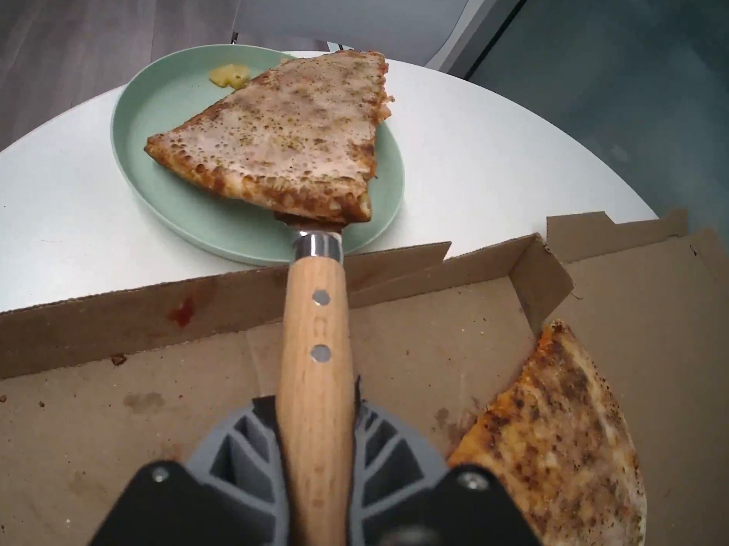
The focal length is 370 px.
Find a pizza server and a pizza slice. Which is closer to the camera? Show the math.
Pizza server: at (315, 369), depth ≈ 10.0 cm
Pizza slice: at (281, 140), depth ≈ 17.8 cm
Depths: 10.0 < 17.8
Closer to the camera: pizza server
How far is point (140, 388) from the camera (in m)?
0.161
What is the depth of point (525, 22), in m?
0.756
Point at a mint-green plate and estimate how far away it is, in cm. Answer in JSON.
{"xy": [148, 176], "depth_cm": 20.4}
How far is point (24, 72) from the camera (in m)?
1.107
